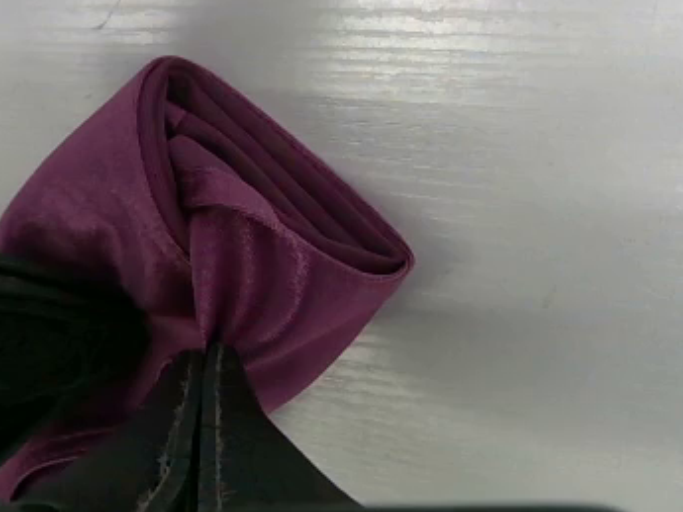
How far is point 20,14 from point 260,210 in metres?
0.090

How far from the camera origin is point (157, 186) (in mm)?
148

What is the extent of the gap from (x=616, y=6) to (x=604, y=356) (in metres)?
0.066

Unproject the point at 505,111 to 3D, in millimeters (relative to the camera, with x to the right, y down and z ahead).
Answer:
(31, -28, 157)

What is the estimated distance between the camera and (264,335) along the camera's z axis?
0.487 feet

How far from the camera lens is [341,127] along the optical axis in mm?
167

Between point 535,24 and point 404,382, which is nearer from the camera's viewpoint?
point 535,24

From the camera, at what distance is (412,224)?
6.60 inches

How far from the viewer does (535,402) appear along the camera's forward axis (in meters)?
0.168

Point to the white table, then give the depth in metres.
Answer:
(590, 64), 0.152 metres

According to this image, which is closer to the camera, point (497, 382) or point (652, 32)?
point (652, 32)

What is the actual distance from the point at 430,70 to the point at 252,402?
0.080 m

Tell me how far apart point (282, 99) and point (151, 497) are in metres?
0.109

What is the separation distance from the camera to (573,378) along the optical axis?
0.165 meters

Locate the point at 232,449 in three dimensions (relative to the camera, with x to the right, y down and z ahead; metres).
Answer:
(-0.013, 0.023, 0.093)

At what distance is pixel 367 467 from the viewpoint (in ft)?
0.600

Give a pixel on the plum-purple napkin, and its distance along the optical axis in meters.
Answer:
(254, 252), 0.145 meters

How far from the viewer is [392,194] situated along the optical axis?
167mm
